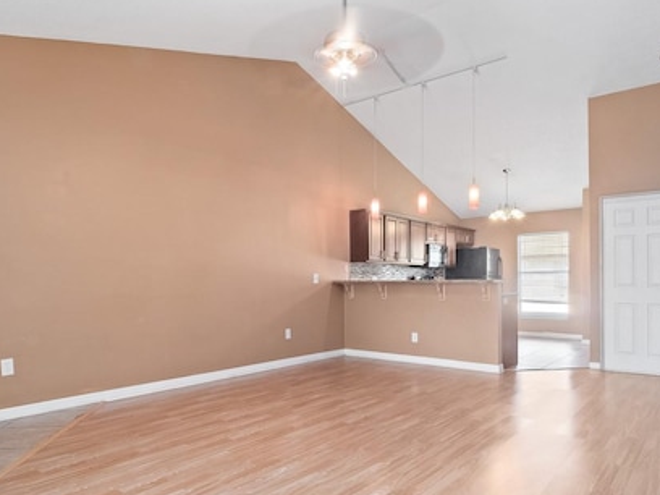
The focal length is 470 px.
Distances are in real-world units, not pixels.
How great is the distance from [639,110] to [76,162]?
6.04m

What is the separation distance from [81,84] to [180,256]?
1.74 m

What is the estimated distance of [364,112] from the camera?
7341mm

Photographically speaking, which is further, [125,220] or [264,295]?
[264,295]

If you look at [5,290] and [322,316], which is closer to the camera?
[5,290]

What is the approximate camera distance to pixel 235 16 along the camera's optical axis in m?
4.38

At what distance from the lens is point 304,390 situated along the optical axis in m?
4.59

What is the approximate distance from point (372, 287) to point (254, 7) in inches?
147

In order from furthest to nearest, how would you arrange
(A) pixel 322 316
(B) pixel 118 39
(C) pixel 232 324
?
(A) pixel 322 316 > (C) pixel 232 324 > (B) pixel 118 39

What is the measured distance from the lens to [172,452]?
290 centimetres

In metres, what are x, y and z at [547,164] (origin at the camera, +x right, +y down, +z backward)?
(3.43, -1.28, -7.72)

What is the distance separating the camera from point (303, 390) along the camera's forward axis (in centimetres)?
459

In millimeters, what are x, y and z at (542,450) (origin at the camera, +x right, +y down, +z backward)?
(1342, 1292, -2920)

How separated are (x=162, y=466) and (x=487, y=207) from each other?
829 cm

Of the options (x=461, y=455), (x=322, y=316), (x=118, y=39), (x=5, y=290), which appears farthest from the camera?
(x=322, y=316)

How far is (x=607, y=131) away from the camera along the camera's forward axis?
592 cm

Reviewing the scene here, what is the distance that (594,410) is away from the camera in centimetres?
388

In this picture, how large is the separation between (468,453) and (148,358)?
310cm

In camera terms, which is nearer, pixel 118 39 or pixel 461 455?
pixel 461 455

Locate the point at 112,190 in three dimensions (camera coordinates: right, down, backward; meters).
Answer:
(-1.99, -0.51, -4.34)

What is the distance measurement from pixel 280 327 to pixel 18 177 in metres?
3.18

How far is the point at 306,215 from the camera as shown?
20.8 feet

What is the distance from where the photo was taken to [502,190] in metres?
8.74
